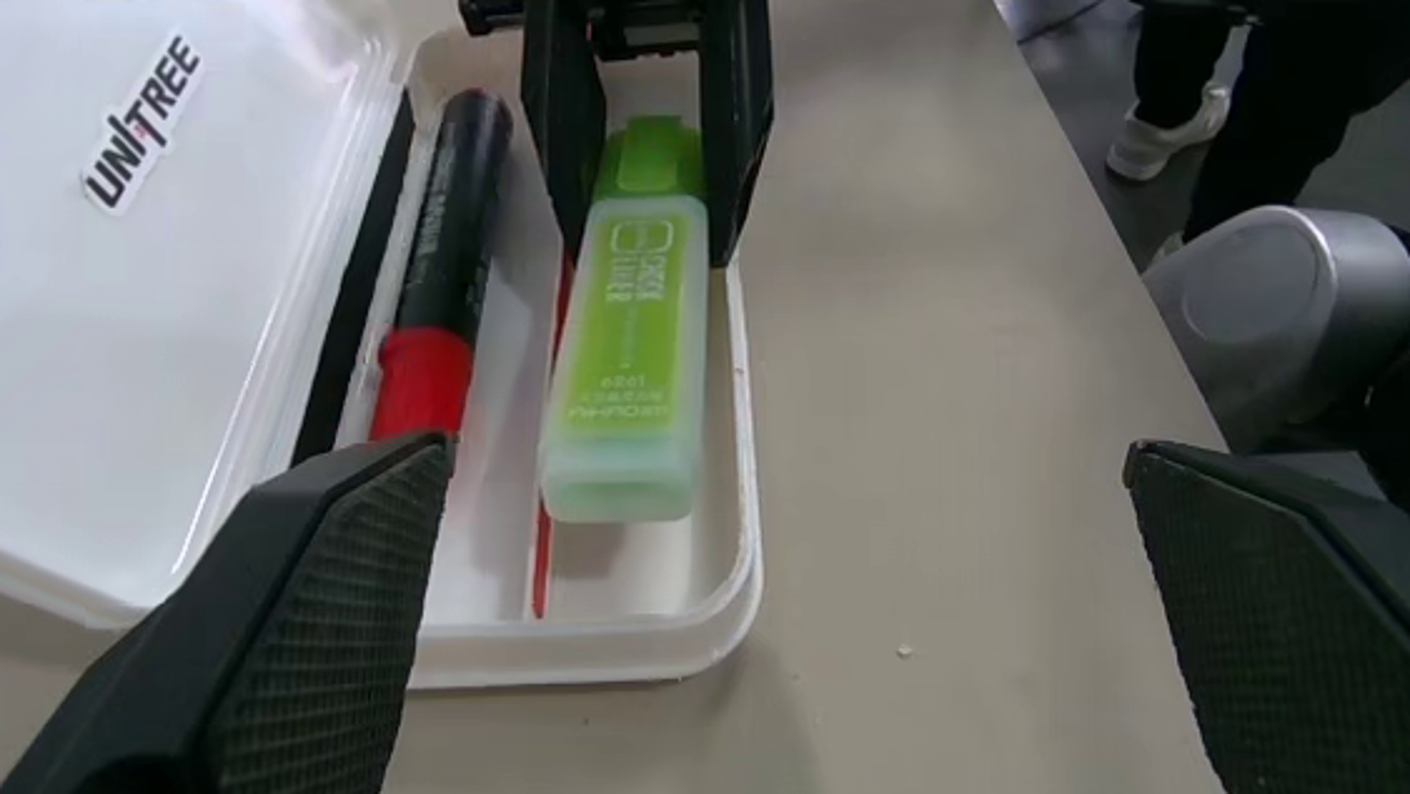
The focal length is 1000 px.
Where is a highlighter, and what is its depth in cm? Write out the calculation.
Pixel: (627, 314)
Edge pixels: (566, 316), (706, 325)
Size in pixels = sqrt((706 - 566)^2 + (325 - 316)^2) = 140 px
True size: about 2.5 cm
Distance from the camera = focal length * true size / size in pixels = 1000 * 2.5 / 140 = 17.9 cm
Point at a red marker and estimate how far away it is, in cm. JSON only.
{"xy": [432, 274], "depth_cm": 20.0}
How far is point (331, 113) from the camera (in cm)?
23.3
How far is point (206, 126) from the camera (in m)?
0.195
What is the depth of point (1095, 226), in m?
0.224
